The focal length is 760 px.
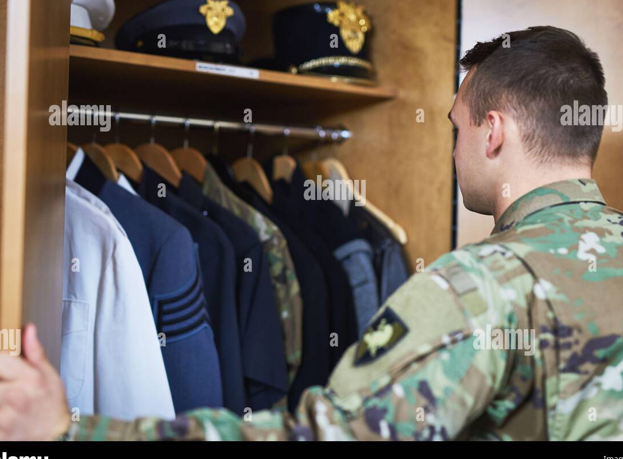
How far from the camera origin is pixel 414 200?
1931mm

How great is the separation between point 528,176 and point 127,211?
2.64ft

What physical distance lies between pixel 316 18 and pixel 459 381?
1.34m

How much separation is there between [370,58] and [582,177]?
3.51ft

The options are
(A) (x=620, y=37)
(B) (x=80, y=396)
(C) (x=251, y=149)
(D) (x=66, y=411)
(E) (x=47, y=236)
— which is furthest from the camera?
(C) (x=251, y=149)

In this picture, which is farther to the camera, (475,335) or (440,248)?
(440,248)

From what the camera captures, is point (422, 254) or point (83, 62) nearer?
point (83, 62)

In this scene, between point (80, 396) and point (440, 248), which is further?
point (440, 248)

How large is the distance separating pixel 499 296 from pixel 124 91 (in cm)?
132

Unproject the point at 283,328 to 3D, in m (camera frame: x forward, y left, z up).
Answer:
(1.70, 0.06, -0.22)

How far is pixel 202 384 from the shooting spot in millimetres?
1430

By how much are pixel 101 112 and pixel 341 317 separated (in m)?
0.70

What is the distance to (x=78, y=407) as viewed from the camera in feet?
4.44

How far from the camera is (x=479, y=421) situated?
2.97 feet

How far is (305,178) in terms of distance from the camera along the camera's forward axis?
1930 millimetres

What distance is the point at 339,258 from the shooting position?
1.85m

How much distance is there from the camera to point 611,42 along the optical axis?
1690mm

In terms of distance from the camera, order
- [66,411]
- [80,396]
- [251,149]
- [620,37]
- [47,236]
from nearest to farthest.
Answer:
1. [66,411]
2. [47,236]
3. [80,396]
4. [620,37]
5. [251,149]

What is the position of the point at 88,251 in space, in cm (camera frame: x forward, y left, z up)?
(139, 40, -4)

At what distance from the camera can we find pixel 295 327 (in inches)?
67.3

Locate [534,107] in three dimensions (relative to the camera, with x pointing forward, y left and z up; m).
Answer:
(1.05, -0.31, 0.17)

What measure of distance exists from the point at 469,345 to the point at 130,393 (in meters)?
0.75

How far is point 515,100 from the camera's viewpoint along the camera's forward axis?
3.48 ft
